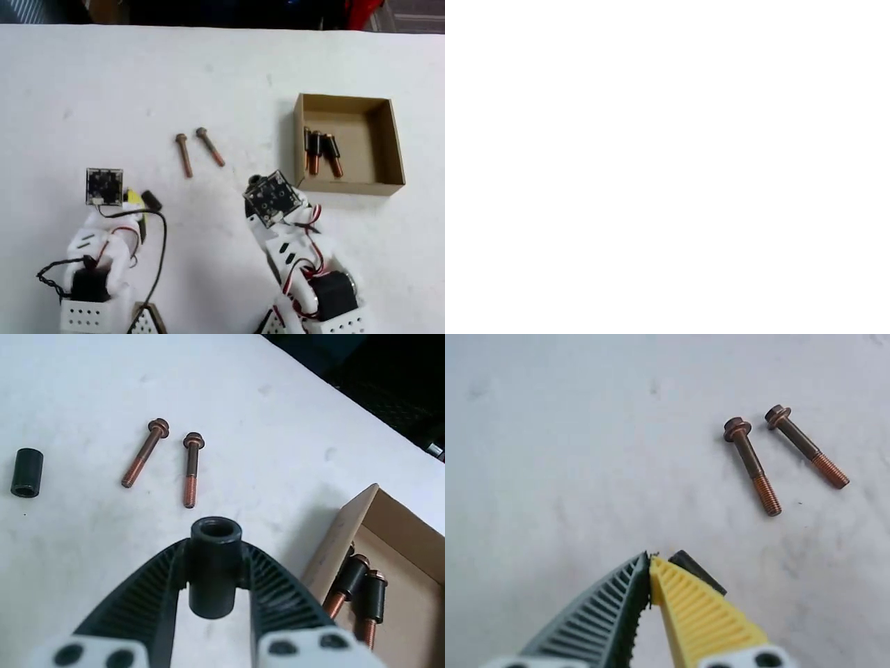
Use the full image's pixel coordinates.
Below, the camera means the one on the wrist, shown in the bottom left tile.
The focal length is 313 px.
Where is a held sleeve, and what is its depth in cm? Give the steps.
Location: (216, 580)
Endpoints: (216, 516), (216, 618)
Size in pixels = 618 - 516 = 102 px
Actual size: about 4.2 cm
Depth = focal length * actual size / size in pixels = 313 * 4.2 / 102 = 12.9 cm
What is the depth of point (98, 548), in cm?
23.5
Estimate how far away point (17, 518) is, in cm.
22.6
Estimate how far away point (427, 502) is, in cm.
40.0
